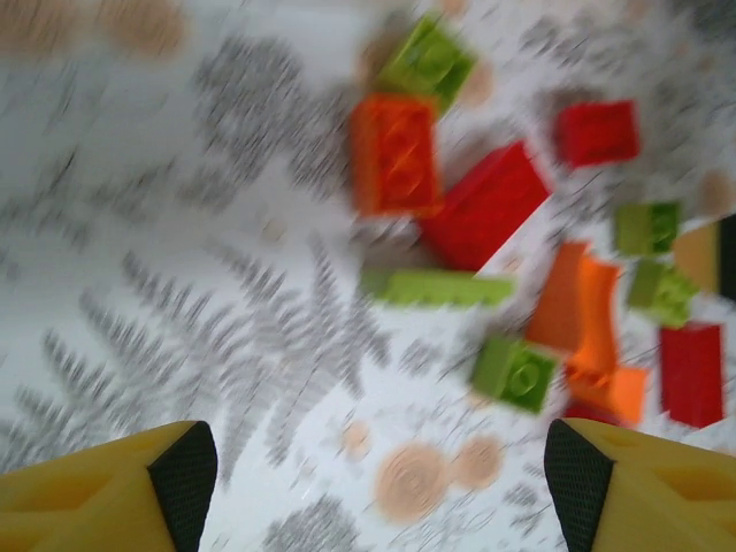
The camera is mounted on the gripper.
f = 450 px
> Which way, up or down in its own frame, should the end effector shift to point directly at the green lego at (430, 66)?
Move up.
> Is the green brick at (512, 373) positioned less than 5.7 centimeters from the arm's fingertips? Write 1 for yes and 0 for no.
0
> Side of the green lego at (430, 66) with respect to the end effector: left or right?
Right!
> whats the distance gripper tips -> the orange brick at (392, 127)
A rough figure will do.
13 centimeters away.
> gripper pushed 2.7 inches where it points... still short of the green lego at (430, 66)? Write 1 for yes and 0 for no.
1
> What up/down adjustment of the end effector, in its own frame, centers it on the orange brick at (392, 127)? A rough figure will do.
Go 5 centimeters up.
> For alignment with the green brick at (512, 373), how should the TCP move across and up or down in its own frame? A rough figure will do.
Move 7 centimeters right and 7 centimeters down.
